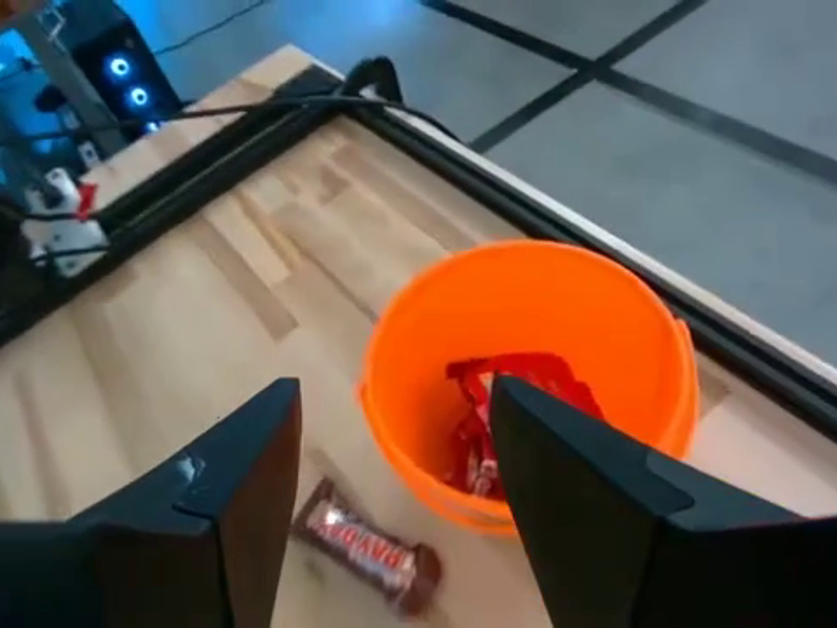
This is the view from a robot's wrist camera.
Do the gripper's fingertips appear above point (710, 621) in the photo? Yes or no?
Yes.
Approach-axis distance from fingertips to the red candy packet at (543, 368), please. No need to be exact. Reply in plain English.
Depth-wise, along the approach, the red candy packet at (543, 368) lies in front of the fingers by 21 centimetres.
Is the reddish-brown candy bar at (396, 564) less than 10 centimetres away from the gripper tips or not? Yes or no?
no
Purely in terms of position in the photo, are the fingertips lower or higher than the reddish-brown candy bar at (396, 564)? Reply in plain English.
In the photo, the fingertips appear higher than the reddish-brown candy bar at (396, 564).
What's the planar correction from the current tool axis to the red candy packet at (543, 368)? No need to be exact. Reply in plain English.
To center the red candy packet at (543, 368) on the tool axis, the gripper moves 10 centimetres right and 10 centimetres down.
